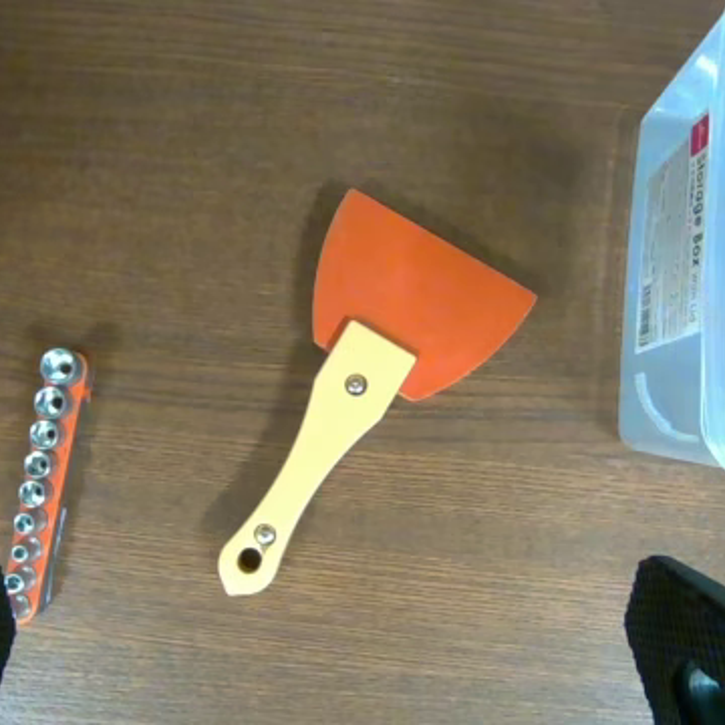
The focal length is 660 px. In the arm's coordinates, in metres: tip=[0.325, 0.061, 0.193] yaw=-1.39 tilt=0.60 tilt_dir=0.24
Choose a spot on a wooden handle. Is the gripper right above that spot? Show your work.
Wooden handle: pixel (365, 371)
Going straight down, the gripper lands at: (335, 503)
Gap right in the picture ≈ 0.013 m
Gap up in the picture ≈ 0.058 m
Picture right, in the arm's axes = (cos(yaw), sin(yaw)) = (cos(-1.39), sin(-1.39)) = (0.180, -0.984)
Picture up, in the arm's axes = (-sin(yaw), cos(yaw)) = (0.984, 0.180)
Move = gap right × picture right + gap up × picture up = 0.013 × (0.180, -0.984) + 0.058 × (0.984, 0.180) = (0.059, -0.002) m
New position = tip + move = (0.325, 0.061) + (0.059, -0.002) = (0.384, 0.059) m
Distance to move = √(0.059² + (-0.002)²) = 0.059 m
Lined up (within 0.02 m)? 0.059 ≥ 0.02, so no
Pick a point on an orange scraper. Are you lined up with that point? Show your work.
Orange scraper: pixel (417, 311)
Going straight down, the gripper lands at: (335, 503)
Gap right in the picture ≈ 0.036 m
Gap up in the picture ≈ 0.085 m
Picture right, in the arm's axes = (cos(yaw), sin(yaw)) = (cos(-1.39), sin(-1.39)) = (0.180, -0.984)
Picture up, in the arm's axes = (-sin(yaw), cos(yaw)) = (0.984, 0.180)
Move = gap right × picture right + gap up × picture up = 0.036 × (0.180, -0.984) + 0.085 × (0.984, 0.180) = (0.090, -0.020) m
New position = tip + move = (0.325, 0.061) + (0.090, -0.020) = (0.415, 0.041) m
Distance to move = √(0.090² + (-0.020)²) = 0.092 m
Lined up (within 0.02 m)? 0.092 ≥ 0.02, so no
